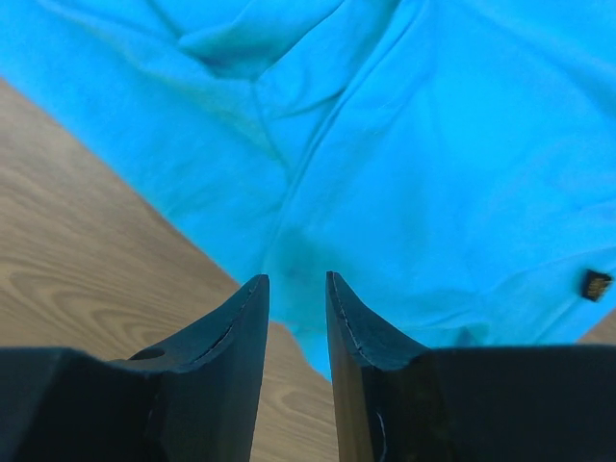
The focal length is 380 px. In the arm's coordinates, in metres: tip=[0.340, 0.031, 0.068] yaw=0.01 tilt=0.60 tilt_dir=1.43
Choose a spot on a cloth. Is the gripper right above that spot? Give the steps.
Cloth: pixel (418, 148)
Spot straight below the gripper: (291, 253)
Error right in the image ≈ 0.059 m
Error up in the image ≈ 0.047 m
Image right, in the arm's axes = (cos(yaw), sin(yaw)) = (cos(0.01), sin(0.01)) = (1.000, 0.010)
Image up, in the arm's axes = (-sin(yaw), cos(yaw)) = (-0.010, 1.000)
Move = error right × image right + error up × image up = 0.059 × (1.000, 0.010) + 0.047 × (-0.010, 1.000) = (0.059, 0.048) m
Target = tip + move = (0.340, 0.031) + (0.059, 0.048) = (0.399, 0.079) m
Length of the move = √(0.059² + 0.048²) = 0.076 m
Lined up (within 0.02 m)? 0.076 ≥ 0.02, so no
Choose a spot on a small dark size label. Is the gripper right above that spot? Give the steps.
Small dark size label: pixel (598, 283)
Spot straight below the gripper: (291, 253)
Error right in the image ≈ 0.166 m
Error up in the image ≈ -0.025 m
Image right, in the arm's axes = (cos(yaw), sin(yaw)) = (cos(0.01), sin(0.01)) = (1.000, 0.010)
Image up, in the arm's axes = (-sin(yaw), cos(yaw)) = (-0.010, 1.000)
Move = error right × image right + error up × image up = 0.166 × (1.000, 0.010) + (-0.025) × (-0.010, 1.000) = (0.166, -0.023) m
Target = tip + move = (0.340, 0.031) + (0.166, -0.023) = (0.506, 0.008) m
Length of the move = √(0.166² + (-0.023)²) = 0.168 m
Lined up (within 0.02 m)? 0.168 ≥ 0.02, so no
